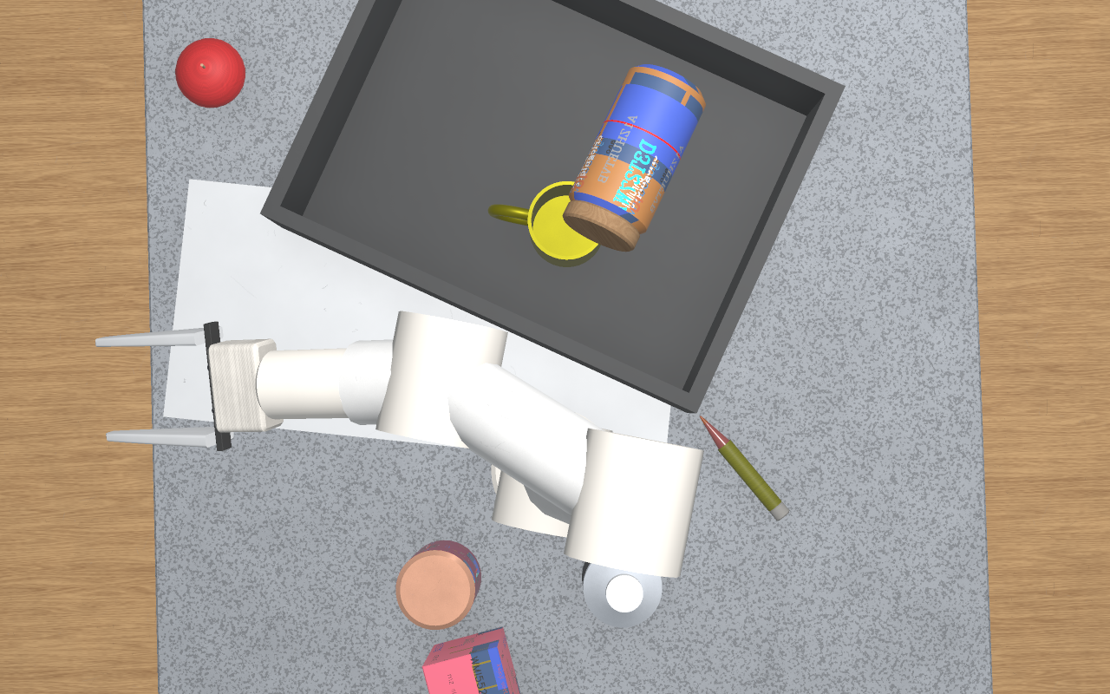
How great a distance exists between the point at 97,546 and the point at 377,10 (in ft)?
4.000

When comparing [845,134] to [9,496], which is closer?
[845,134]

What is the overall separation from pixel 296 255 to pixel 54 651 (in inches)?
43.78

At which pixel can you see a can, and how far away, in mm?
(439, 585), 1514 mm

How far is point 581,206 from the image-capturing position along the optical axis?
1495 mm

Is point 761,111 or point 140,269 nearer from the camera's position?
point 761,111

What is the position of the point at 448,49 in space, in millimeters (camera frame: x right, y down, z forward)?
(-96, -267, 1648)

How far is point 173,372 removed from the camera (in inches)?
64.66

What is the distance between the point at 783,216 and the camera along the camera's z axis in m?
1.524

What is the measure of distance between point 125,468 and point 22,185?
0.419 meters

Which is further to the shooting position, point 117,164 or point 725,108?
point 117,164

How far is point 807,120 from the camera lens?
63.02 inches

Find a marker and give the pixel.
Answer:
[747, 473]

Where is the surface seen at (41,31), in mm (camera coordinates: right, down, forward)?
(-717, -440, 2554)

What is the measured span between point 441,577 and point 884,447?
1.379 ft

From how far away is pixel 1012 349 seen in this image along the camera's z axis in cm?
253.2

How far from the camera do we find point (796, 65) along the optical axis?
152.8cm

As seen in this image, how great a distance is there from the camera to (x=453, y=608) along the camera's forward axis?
4.965ft

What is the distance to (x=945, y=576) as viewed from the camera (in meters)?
1.634
